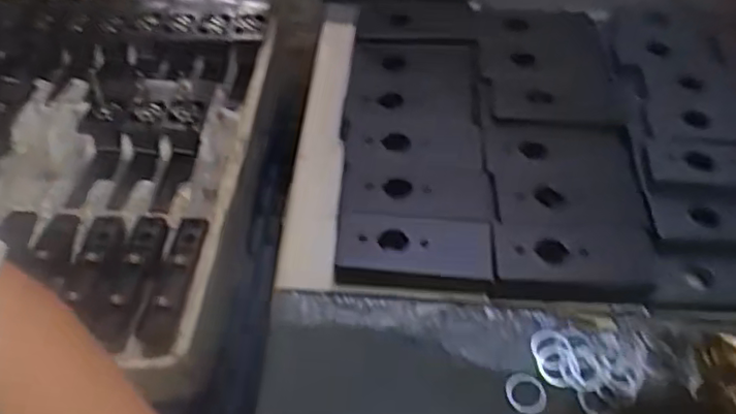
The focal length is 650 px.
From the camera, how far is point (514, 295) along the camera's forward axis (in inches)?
17.46

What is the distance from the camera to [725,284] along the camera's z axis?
17.50 inches

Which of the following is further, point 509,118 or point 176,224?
point 176,224

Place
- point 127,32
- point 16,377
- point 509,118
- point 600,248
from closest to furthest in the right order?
point 16,377 → point 600,248 → point 509,118 → point 127,32

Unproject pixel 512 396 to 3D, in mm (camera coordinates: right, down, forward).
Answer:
(90, 118, 400)

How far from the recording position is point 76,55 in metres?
0.892

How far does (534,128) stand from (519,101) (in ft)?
0.097

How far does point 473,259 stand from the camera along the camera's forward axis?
43.4 cm

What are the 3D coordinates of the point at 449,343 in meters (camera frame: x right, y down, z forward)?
(0.053, 0.089, 0.423)

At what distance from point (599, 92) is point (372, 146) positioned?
0.190 m

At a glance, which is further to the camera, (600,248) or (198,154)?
(198,154)

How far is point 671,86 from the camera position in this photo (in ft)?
1.743

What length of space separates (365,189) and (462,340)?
0.416ft

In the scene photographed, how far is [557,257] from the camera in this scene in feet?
1.440

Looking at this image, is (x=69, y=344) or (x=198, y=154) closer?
(x=69, y=344)

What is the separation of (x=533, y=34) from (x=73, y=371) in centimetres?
45.9

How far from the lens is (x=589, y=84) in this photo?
53.2cm

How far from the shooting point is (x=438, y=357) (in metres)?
0.418

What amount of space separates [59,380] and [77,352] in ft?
0.068

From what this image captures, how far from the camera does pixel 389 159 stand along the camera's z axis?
49.7cm

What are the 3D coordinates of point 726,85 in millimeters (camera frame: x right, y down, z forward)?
(292, -99, 534)

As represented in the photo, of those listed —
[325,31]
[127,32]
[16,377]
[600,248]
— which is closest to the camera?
[16,377]

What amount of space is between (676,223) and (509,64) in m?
0.193
